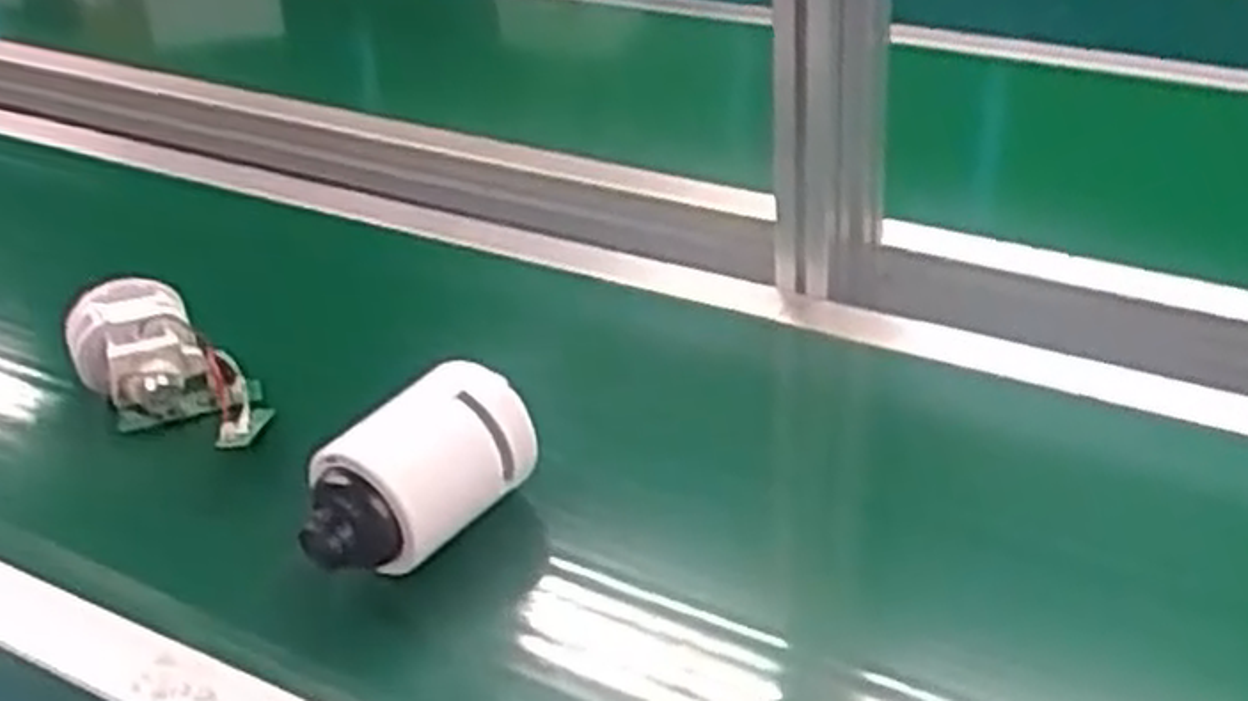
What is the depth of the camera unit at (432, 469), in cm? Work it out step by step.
Edges: (307, 555), (521, 395)
Real span: about 14.0 cm
Apparent span = sqrt((521 - 307)^2 + (555 - 395)^2) = 267 px
Focal length: about 1310 px
Distance from the camera = focal length * real span / apparent span = 1310 * 14.0 / 267 = 68.7 cm
